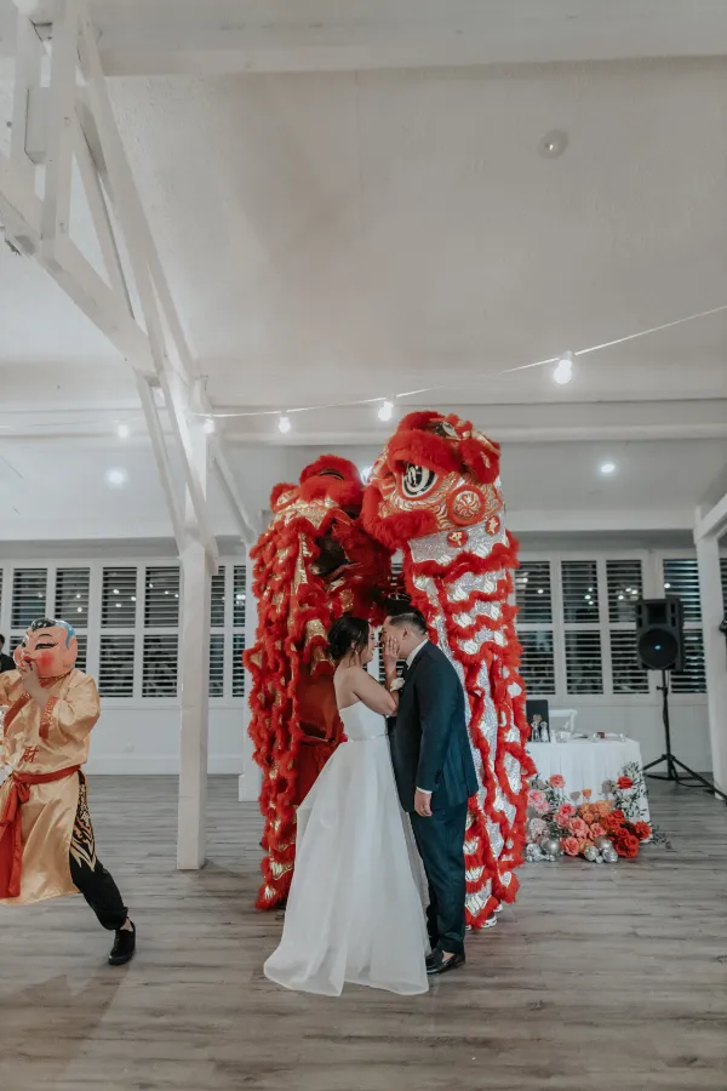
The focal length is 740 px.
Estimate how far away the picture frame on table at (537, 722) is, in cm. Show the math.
Edge pixels: (536, 698), (539, 741)
Physical size ≈ 29.9 cm
Size in pixels = √((539 − 536)² + (741 − 698)²) = 43 px
Depth = focal length × physical size / size in pixels = 740 × 29.9 / 43 = 514.6 cm
